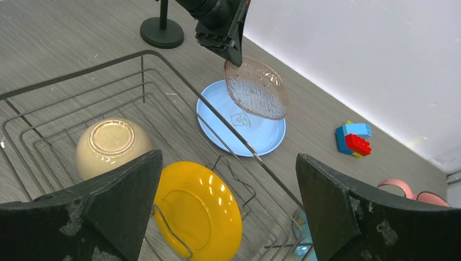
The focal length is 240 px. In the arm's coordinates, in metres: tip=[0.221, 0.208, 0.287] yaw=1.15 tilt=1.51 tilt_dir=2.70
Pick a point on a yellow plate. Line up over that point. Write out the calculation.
Yellow plate: pixel (194, 200)
Spot straight below the gripper: (191, 229)
Gap right in the image ≈ -0.004 m
Gap up in the image ≈ 0.028 m
Image right, in the arm's axes = (cos(yaw), sin(yaw)) = (cos(1.15), sin(1.15)) = (0.408, 0.913)
Image up, in the arm's axes = (-sin(yaw), cos(yaw)) = (-0.913, 0.408)
Move = gap right × image right + gap up × image up = -0.004 × (0.408, 0.913) + 0.028 × (-0.913, 0.408) = (-0.027, 0.008) m
Goal = tip + move = (0.221, 0.208) + (-0.027, 0.008) = (0.194, 0.216) m
Distance to move = √((-0.027)² + 0.008²) = 0.028 m
Lined up already (within 0.02 m)? 0.028 ≥ 0.02, so no
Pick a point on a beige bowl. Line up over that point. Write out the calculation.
Beige bowl: pixel (114, 141)
Spot straight below the gripper: (191, 229)
Gap right in the image ≈ -0.123 m
Gap up in the image ≈ 0.108 m
Image right, in the arm's axes = (cos(yaw), sin(yaw)) = (cos(1.15), sin(1.15)) = (0.408, 0.913)
Image up, in the arm's axes = (-sin(yaw), cos(yaw)) = (-0.913, 0.408)
Move = gap right × image right + gap up × image up = -0.123 × (0.408, 0.913) + 0.108 × (-0.913, 0.408) = (-0.149, -0.068) m
Goal = tip + move = (0.221, 0.208) + (-0.149, -0.068) = (0.072, 0.140) m
Distance to move = √((-0.149)² + (-0.068)²) = 0.164 m
Lined up already (within 0.02 m)? 0.164 ≥ 0.02, so no
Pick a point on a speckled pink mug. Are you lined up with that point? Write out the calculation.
Speckled pink mug: pixel (426, 197)
Spot straight below the gripper: (191, 229)
Gap right in the image ≈ 0.394 m
Gap up in the image ≈ 0.070 m
Image right, in the arm's axes = (cos(yaw), sin(yaw)) = (cos(1.15), sin(1.15)) = (0.408, 0.913)
Image up, in the arm's axes = (-sin(yaw), cos(yaw)) = (-0.913, 0.408)
Move = gap right × image right + gap up × image up = 0.394 × (0.408, 0.913) + 0.070 × (-0.913, 0.408) = (0.097, 0.388) m
Goal = tip + move = (0.221, 0.208) + (0.097, 0.388) = (0.318, 0.596) m
Distance to move = √(0.097² + 0.388²) = 0.400 m
Lined up (within 0.02 m)? 0.400 ≥ 0.02, so no
